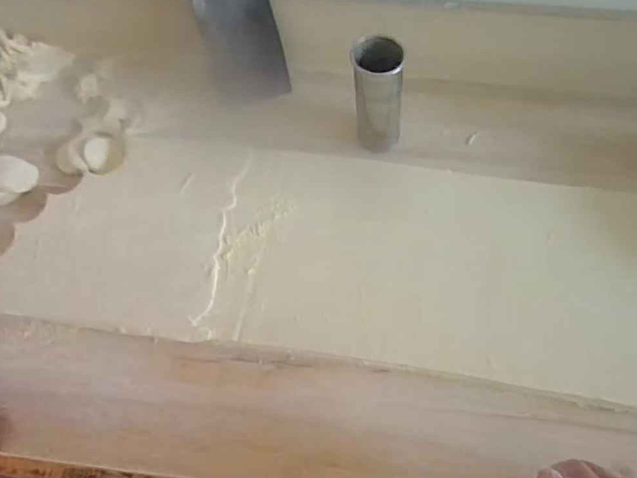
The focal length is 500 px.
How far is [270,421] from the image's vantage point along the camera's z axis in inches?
23.27

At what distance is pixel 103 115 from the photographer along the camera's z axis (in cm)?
85.2

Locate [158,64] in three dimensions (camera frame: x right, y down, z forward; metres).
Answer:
(-0.274, -0.302, 0.942)

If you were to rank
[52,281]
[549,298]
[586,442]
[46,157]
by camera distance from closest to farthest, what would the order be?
1. [586,442]
2. [549,298]
3. [52,281]
4. [46,157]

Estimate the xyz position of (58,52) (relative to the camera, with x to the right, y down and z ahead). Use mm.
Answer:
(-438, -314, 939)

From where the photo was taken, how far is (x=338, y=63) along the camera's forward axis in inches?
30.99

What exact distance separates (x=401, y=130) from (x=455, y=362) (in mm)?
369

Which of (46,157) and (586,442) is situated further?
(46,157)

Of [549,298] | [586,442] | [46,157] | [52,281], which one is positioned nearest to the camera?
[586,442]

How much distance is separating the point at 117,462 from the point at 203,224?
0.303 meters

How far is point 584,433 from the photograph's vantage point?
538 millimetres

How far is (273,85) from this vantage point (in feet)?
2.722

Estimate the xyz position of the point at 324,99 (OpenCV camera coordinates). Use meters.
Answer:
(0.013, -0.218, 0.816)

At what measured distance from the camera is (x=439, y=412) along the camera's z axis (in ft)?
1.837

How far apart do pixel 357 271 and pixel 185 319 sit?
0.719 feet

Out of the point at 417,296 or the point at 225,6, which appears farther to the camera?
the point at 225,6

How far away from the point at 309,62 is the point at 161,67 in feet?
0.966

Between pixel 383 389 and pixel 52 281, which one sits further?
pixel 52 281

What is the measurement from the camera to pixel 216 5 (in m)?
0.748

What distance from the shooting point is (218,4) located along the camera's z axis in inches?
29.39

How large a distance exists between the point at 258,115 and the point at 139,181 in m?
0.224

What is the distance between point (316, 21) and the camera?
76.3cm

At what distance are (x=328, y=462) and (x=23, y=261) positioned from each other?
47.4cm
